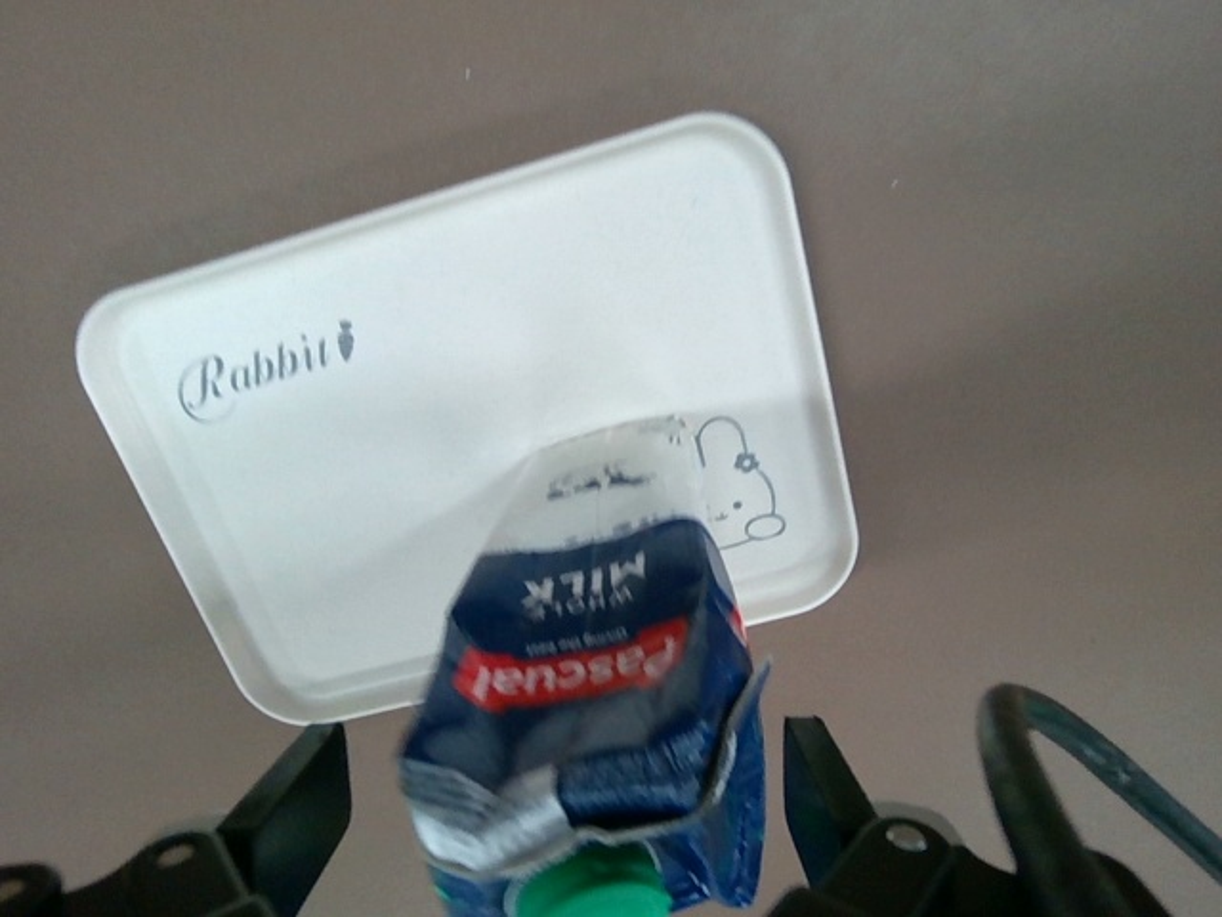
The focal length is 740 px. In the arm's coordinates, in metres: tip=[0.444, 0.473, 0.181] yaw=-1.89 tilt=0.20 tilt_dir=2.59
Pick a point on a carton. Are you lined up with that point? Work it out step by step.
Carton: at (594, 652)
Going straight down, the gripper lands at: (567, 730)
Gap right in the image: about 0.005 m
Gap up in the image: about 0.008 m
Image right, in the arm's axes = (cos(yaw), sin(yaw)) = (cos(-1.89), sin(-1.89)) = (-0.314, -0.949)
Image up, in the arm's axes = (-sin(yaw), cos(yaw)) = (0.949, -0.314)
Move = gap right * image right + gap up * image up = 0.005 * (-0.314, -0.949) + 0.008 * (0.949, -0.314) = (0.006, -0.007) m
New position = tip + move = (0.444, 0.473) + (0.006, -0.007) = (0.450, 0.466) m
Distance to move = sqrt(0.006^2 + (-0.007)^2) = 0.009 m
Lined up (within 0.02 m)? 0.009 < 0.02, so yes
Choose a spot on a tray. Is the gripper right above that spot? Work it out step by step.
Tray: at (384, 497)
Going straight down, the gripper lands at: (567, 730)
Gap right in the image: about -0.100 m
Gap up in the image: about -0.010 m, after correcting for the viewing angle (in raw pixels, the point is above the landing spot)
Image right, in the arm's axes = (cos(yaw), sin(yaw)) = (cos(-1.89), sin(-1.89)) = (-0.314, -0.949)
Image up, in the arm's axes = (-sin(yaw), cos(yaw)) = (0.949, -0.314)
Move = gap right * image right + gap up * image up = -0.100 * (-0.314, -0.949) + (-0.010) * (0.949, -0.314) = (0.022, 0.098) m
New position = tip + move = (0.444, 0.473) + (0.022, 0.098) = (0.466, 0.571) m
Distance to move = sqrt(0.022^2 + 0.098^2) = 0.100 m
Lined up (within 0.02 m)? 0.100 >= 0.02, so no
